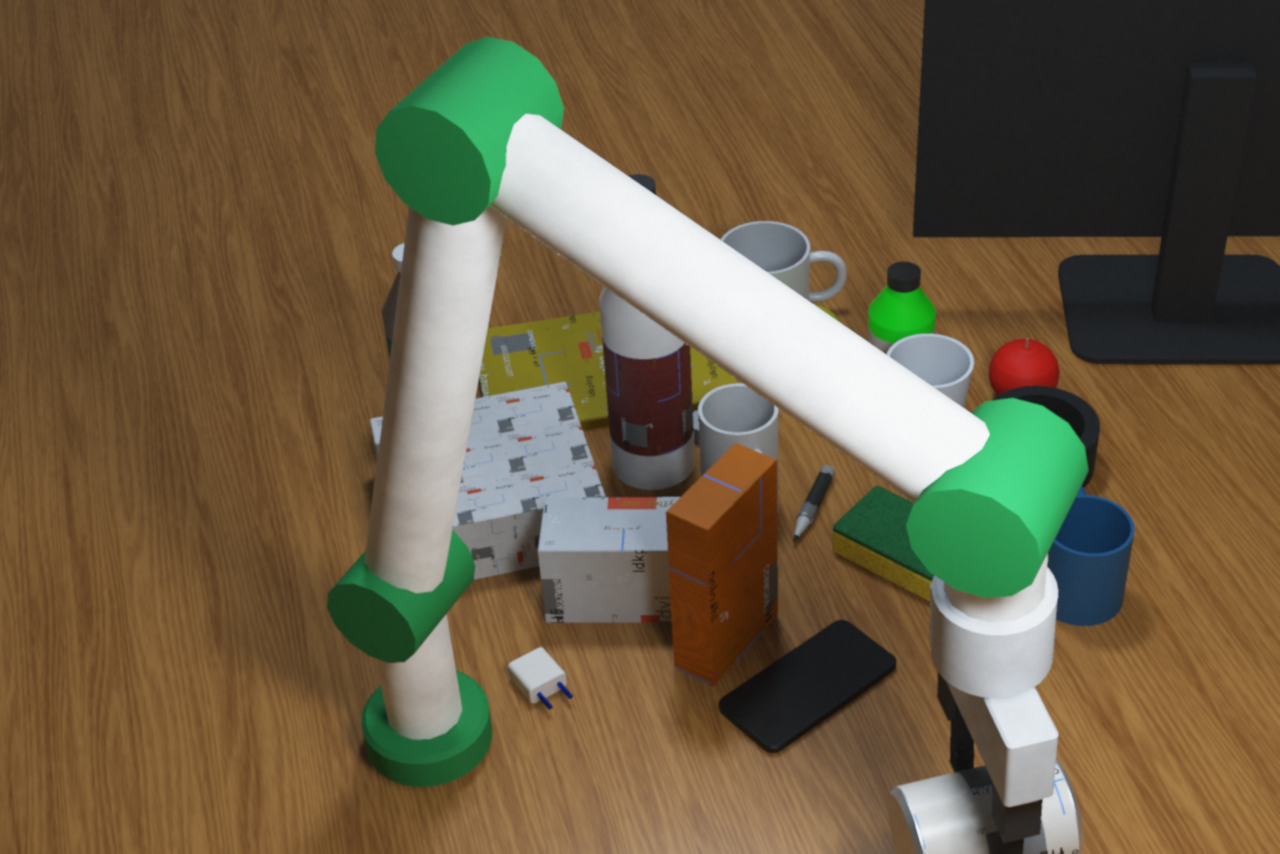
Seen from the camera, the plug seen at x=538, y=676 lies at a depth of 1.53m.
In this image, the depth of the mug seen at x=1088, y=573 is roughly 1.53m.
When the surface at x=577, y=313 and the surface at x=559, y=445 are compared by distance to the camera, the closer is the surface at x=559, y=445.
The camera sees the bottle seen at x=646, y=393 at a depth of 1.65m.
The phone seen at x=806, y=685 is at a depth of 1.53m.
